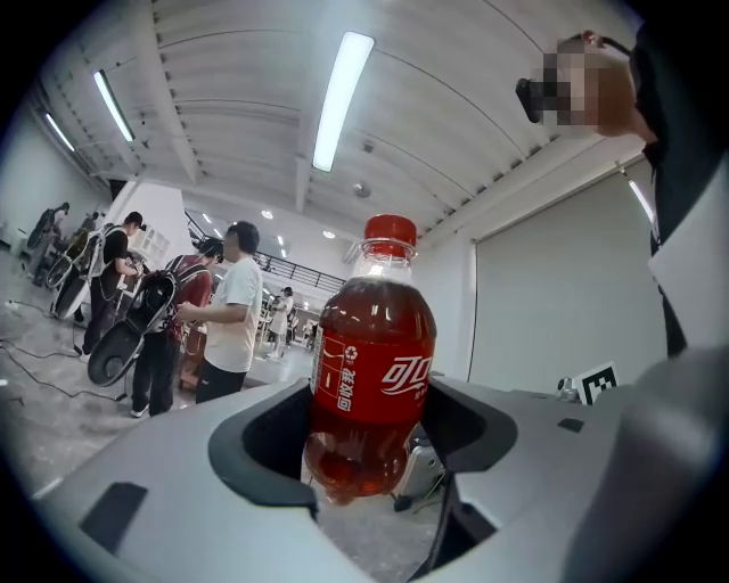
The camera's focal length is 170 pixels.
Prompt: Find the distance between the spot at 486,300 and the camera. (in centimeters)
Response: 154.9 centimeters

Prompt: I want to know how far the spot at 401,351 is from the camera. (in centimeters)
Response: 7.9 centimeters

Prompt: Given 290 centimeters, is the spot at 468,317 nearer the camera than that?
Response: yes

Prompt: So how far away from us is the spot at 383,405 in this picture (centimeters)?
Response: 7.7 centimeters

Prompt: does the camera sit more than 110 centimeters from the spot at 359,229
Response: yes

